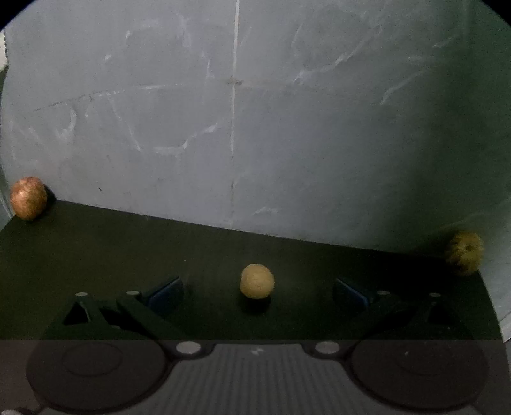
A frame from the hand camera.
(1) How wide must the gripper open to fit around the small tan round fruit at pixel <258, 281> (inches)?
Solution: Around 1.0in, I'd say.
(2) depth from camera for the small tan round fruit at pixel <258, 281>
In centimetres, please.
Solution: Roughly 17.2cm from the viewpoint.
